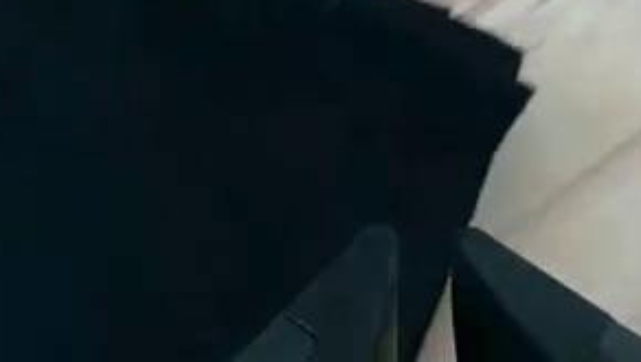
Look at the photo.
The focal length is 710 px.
Guess how far the point at [563, 40] is from the lens. Roughly is fine. 16 centimeters, roughly.
What's the depth to the point at [626, 47]? Roughly is fine. About 16 centimeters from the camera.
Find the distance between the point at [477, 1] and the camera. Roughly is fine. 16 centimeters from the camera.
does the camera sit more than 8 centimeters from the point at [66, 284]
Write 1 for yes and 0 for no. 1
So how far is the point at [626, 47] from the point at [25, 5]? Roughly is fine. roughly 14 centimeters
